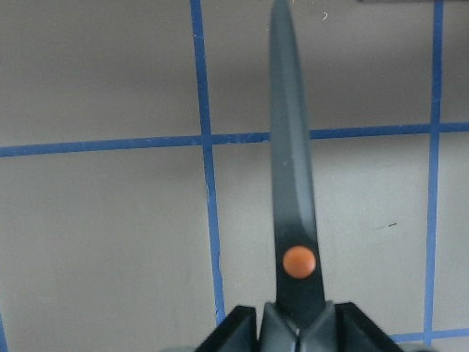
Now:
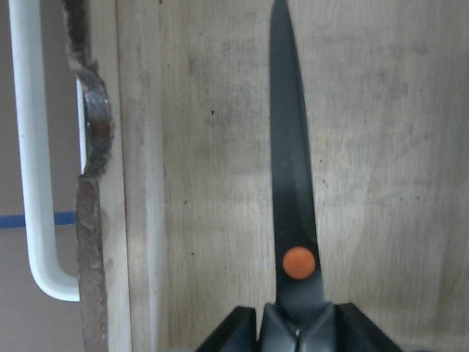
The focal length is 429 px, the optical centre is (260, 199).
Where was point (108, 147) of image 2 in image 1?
out of view
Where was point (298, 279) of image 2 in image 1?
moved
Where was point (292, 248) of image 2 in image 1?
moved
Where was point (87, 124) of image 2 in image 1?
out of view
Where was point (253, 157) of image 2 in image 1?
out of view
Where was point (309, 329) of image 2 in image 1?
moved
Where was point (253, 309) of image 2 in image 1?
on the gripper
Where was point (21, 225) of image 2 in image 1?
out of view
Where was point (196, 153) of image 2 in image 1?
out of view
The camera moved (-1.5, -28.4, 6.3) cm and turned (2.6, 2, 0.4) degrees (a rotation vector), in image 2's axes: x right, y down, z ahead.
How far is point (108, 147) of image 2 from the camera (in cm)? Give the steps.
Match in image 1: out of view, so can't triangulate
Depth ≈ 17.2 cm
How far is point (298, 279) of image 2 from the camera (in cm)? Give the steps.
Match in image 1: it moved, so can't triangulate
Depth ≈ 13.3 cm
